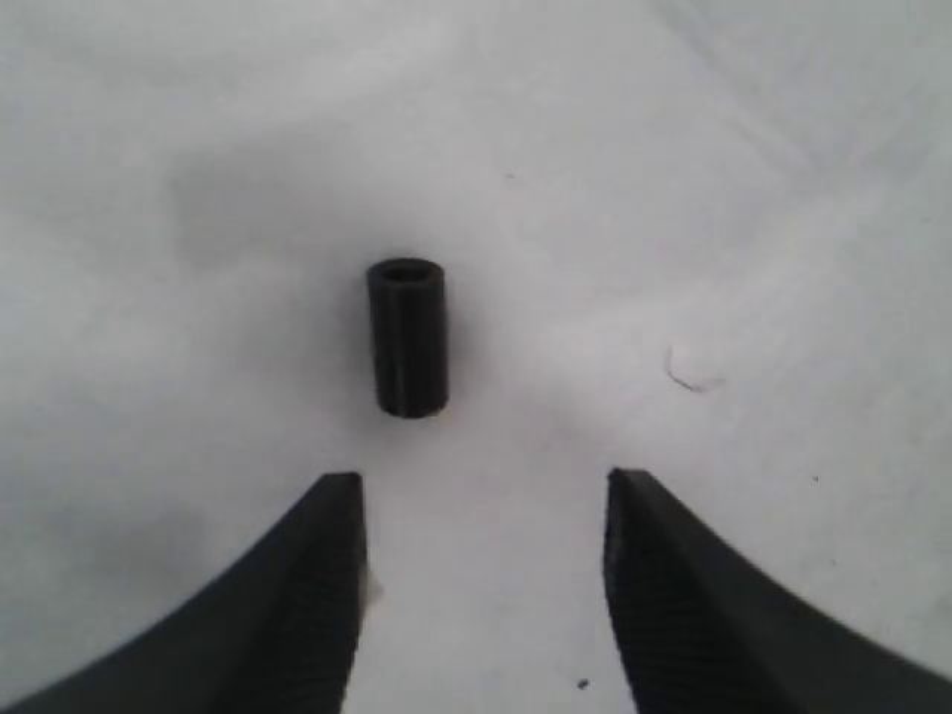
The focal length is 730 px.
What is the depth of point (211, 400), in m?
0.186
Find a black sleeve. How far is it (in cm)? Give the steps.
Pixel: (409, 336)
Edges: (403, 257), (416, 419)
Apparent span = √((416 - 403)² + (419 - 257)²) = 163 px
Real span ≈ 4.0 cm
Depth = focal length × real span / apparent span = 730 × 4.0 / 163 = 17.9 cm
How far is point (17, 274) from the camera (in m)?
0.162
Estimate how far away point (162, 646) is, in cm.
7.1
